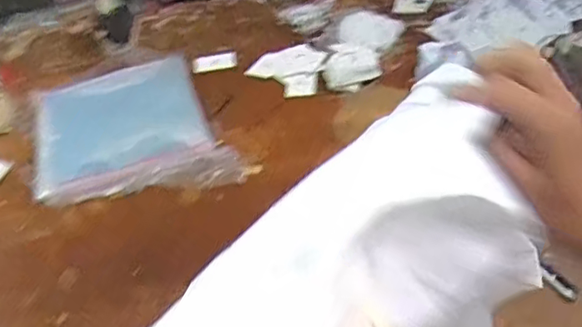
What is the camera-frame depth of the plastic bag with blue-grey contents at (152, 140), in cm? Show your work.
Edge pixels: (33, 192), (245, 166)
Physical span across the line of sight: about 42.0 cm
Span in pixels = sqrt((245 - 33)^2 + (192 - 166)^2) = 214 px
Focal length: about 580 px
Distance = focal length * physical span / span in pixels = 580 * 42.0 / 214 = 113.8 cm
